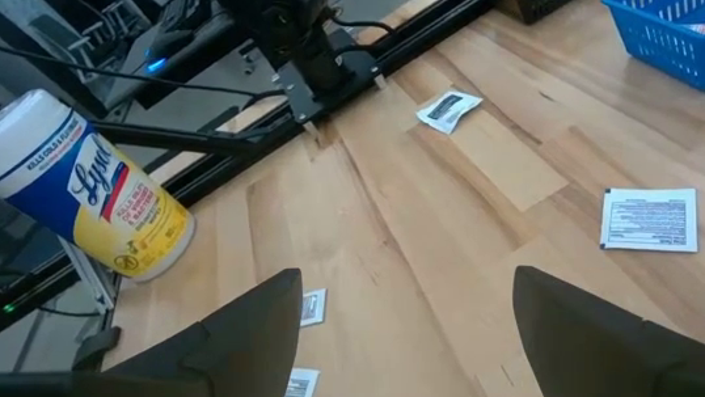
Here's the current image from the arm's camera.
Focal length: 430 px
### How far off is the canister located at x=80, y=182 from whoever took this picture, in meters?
0.426 meters.

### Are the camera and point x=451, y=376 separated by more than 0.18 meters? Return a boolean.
True

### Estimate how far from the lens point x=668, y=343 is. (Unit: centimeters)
6.3 centimeters.

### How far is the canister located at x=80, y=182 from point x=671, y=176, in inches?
19.8 inches.

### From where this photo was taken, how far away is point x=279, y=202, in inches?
19.0 inches.

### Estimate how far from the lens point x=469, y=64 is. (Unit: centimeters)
47.7 centimeters.

